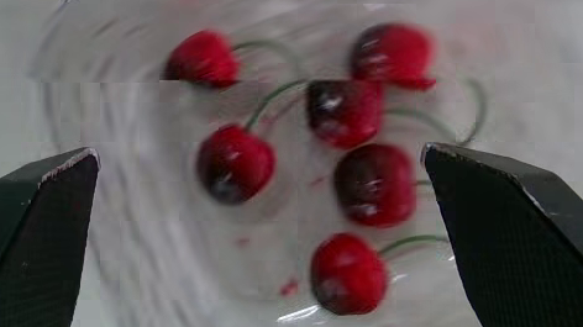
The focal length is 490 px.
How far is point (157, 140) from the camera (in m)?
0.208
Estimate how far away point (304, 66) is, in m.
0.204
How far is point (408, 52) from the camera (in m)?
0.189
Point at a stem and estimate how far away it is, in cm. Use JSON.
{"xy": [281, 90], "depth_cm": 20.5}
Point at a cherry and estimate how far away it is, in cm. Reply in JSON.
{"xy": [373, 177], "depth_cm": 18.5}
